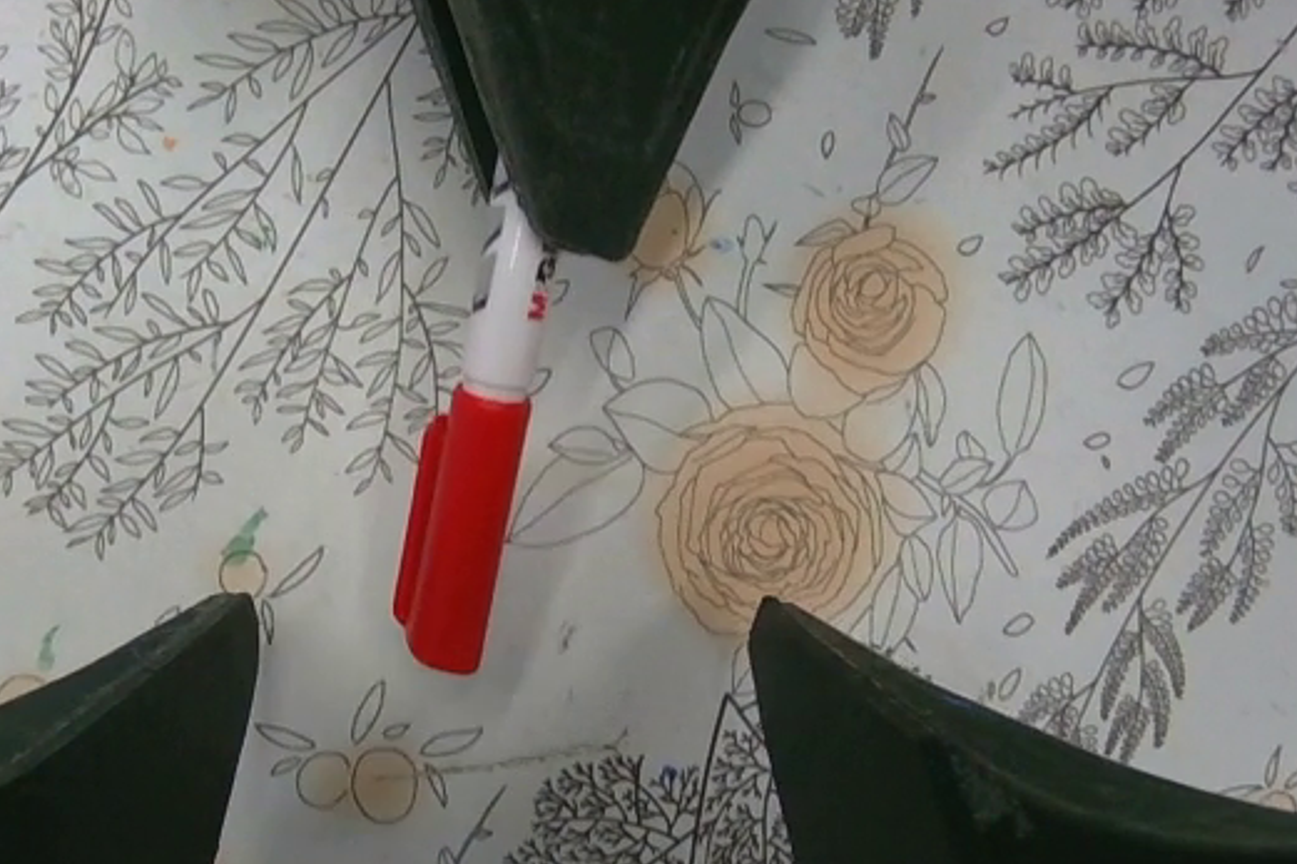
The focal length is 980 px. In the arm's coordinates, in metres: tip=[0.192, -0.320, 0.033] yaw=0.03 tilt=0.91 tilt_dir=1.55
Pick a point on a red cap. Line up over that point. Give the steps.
Red cap: pixel (464, 496)
Where the gripper would land: (500, 614)
Offset right in the picture ≈ -0.006 m
Offset up in the picture ≈ 0.018 m
Picture right, in the arm's axes = (cos(yaw), sin(yaw)) = (cos(0.03), sin(0.03)) = (1.000, 0.030)
Picture up, in the arm's axes = (-sin(yaw), cos(yaw)) = (-0.030, 1.000)
Move = offset right * picture right + offset up * picture up = -0.006 * (1.000, 0.030) + 0.018 * (-0.030, 1.000) = (-0.007, 0.018) m
New position = tip + move = (0.192, -0.320) + (-0.007, 0.018) = (0.185, -0.302) m
Distance to move = sqrt((-0.007)^2 + 0.018^2) = 0.019 m
Already lined up (within 0.02 m)? 0.019 < 0.02, so yes
